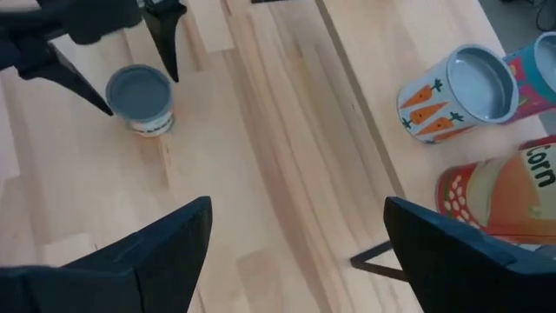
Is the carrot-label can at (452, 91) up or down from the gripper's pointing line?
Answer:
up
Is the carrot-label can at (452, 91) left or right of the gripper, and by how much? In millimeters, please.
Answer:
right: 115
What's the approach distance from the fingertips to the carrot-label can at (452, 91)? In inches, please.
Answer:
4.3
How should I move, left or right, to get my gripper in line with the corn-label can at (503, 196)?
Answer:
right
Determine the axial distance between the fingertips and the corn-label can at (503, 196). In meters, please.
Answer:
0.072
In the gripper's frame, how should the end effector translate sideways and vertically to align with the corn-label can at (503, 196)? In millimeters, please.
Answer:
right: 143; down: 34
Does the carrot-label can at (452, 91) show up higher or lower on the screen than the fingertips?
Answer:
higher
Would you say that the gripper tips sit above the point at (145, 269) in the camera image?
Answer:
yes
